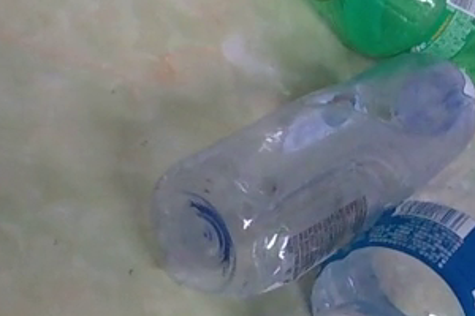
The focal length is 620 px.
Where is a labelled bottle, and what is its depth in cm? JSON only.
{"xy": [263, 204], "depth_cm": 18.4}
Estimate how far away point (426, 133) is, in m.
0.25
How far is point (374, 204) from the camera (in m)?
0.22
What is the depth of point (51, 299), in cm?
19.0
